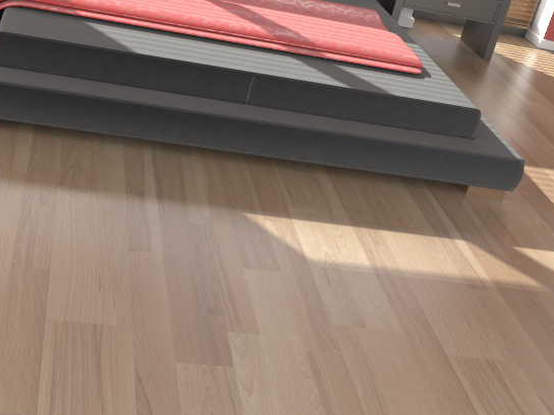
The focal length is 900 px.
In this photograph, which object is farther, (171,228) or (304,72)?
(304,72)

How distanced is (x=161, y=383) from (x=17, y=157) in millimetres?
1164

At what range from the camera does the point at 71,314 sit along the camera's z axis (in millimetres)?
2258

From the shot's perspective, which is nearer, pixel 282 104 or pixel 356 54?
pixel 282 104

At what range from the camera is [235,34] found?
354 centimetres

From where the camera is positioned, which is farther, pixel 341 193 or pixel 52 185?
pixel 341 193

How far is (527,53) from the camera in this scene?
588 cm

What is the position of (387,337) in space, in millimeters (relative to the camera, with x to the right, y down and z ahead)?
(307, 361, 2507)

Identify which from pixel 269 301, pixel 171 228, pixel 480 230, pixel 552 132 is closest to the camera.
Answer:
pixel 269 301

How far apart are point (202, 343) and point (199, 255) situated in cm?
43

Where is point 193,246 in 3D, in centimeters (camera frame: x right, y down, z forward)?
(-25, 12, 269)

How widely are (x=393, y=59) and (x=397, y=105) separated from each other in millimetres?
375

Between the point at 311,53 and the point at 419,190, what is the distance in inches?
27.6

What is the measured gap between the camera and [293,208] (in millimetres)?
3073

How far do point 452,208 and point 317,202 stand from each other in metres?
0.56

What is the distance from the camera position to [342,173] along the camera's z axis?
344 centimetres

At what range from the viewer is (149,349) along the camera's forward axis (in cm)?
221

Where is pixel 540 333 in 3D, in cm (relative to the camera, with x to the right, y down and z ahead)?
(79, 38, 272)

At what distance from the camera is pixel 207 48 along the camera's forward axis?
3.40 meters

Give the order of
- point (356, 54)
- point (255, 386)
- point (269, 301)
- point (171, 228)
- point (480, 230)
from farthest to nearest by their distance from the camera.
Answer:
point (356, 54), point (480, 230), point (171, 228), point (269, 301), point (255, 386)

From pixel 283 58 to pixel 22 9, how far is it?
1.01 metres

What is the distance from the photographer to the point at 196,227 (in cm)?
280

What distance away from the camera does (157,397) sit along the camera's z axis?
6.76 feet
